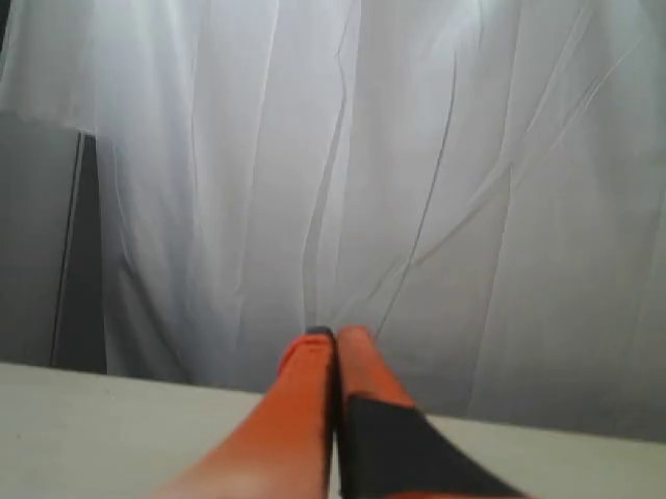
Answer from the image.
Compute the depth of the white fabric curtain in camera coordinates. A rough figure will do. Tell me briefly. The range from the camera to the white fabric curtain is 81 centimeters.
